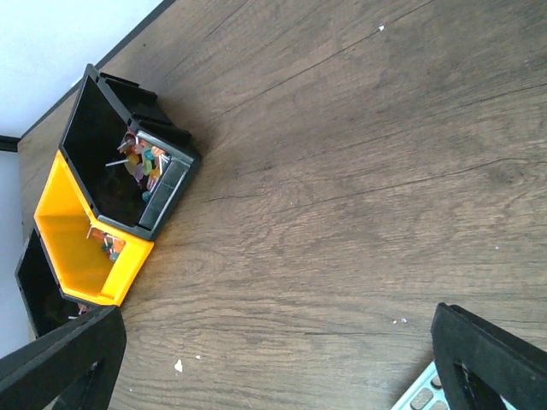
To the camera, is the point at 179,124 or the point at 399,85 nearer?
the point at 399,85

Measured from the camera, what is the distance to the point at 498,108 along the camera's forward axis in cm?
21.3

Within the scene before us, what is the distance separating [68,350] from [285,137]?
10.44 inches

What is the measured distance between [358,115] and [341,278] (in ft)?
0.439

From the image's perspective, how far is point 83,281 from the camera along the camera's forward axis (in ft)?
1.399

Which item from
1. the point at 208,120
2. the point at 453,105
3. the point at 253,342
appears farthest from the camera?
the point at 208,120

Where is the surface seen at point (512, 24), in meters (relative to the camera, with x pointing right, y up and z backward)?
(0.152, 0.114, -0.209)

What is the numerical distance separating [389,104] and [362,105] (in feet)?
0.070

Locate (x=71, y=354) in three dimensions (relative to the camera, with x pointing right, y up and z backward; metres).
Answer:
(-0.043, -0.032, -0.071)

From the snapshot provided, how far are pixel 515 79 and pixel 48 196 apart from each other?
529mm

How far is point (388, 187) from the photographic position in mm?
255

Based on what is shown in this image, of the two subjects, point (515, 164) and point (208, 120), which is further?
point (208, 120)

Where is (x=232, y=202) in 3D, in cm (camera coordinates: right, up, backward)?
(-4.2, 0.3, -35.2)

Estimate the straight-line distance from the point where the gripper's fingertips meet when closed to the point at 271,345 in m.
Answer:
0.246

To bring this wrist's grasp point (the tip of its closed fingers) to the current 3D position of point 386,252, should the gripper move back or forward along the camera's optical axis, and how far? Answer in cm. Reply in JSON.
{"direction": "forward", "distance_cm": 16.0}

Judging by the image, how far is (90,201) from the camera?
37.4 centimetres

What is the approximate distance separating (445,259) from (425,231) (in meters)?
0.023

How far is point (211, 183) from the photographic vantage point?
0.371 meters

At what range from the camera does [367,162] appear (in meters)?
0.264

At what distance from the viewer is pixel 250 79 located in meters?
0.339

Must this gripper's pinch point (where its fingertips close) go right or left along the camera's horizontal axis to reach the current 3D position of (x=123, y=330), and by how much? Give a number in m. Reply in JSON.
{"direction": "left", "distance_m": 0.044}

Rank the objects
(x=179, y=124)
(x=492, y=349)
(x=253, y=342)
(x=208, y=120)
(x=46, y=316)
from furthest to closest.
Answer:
(x=46, y=316) > (x=179, y=124) > (x=208, y=120) > (x=253, y=342) > (x=492, y=349)

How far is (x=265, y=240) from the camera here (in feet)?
1.067

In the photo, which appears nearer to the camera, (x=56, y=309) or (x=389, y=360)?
(x=389, y=360)

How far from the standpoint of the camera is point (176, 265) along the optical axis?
406mm

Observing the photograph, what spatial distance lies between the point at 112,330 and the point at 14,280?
85.4 centimetres

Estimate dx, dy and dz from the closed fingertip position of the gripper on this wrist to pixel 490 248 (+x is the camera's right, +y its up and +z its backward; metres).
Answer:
(0.141, 0.006, -0.120)
